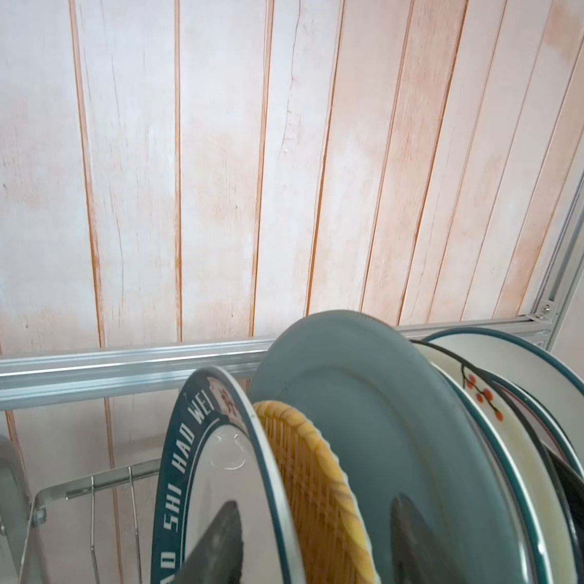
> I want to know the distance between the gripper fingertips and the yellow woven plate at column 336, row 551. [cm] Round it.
5 centimetres
